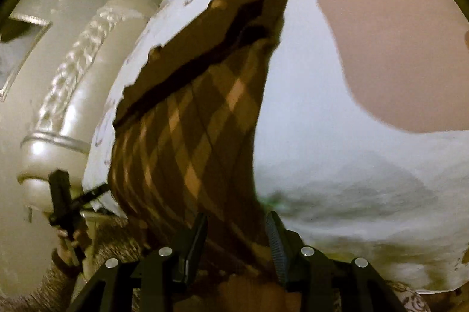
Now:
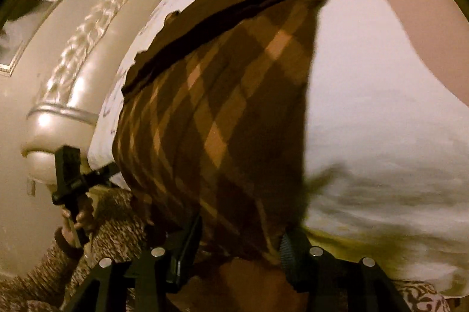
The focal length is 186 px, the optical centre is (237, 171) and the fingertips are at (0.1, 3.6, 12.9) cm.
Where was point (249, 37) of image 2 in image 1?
[214, 87]
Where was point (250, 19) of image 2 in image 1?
[216, 66]
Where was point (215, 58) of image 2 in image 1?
[189, 104]
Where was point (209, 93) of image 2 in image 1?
[186, 137]
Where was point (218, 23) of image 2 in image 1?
[191, 70]
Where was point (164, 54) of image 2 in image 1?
[148, 96]
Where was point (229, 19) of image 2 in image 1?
[200, 66]
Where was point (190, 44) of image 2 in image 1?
[170, 88]
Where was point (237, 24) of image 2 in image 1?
[206, 69]
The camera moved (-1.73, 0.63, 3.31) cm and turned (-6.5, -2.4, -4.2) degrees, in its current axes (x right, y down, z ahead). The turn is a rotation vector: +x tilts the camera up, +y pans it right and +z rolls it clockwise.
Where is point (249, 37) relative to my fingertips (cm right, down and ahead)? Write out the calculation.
Same point in image 1: (214, 87)
Lens distortion: too large to triangulate
Estimated depth: about 11.3 cm
Right of the camera: about 0.9 cm
Down from the camera: about -10.1 cm
Offset = (right, down, depth) - fingertips = (0.9, -10.1, 11.3) - (0.1, 3.6, 12.9) = (0.8, -13.7, -1.6) cm
Is that point where the fingertips would close? no
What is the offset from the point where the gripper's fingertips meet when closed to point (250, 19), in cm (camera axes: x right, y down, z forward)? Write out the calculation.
Same point in image 1: (216, 66)
Lens distortion: too large to triangulate
Estimated depth: about 11.7 cm
Right of the camera: about 1.1 cm
Down from the camera: about -12.8 cm
Offset = (right, down, depth) - fingertips = (1.1, -12.8, 11.7) - (0.1, 3.6, 12.9) = (1.0, -16.4, -1.2) cm
Is that point where the fingertips would close? no
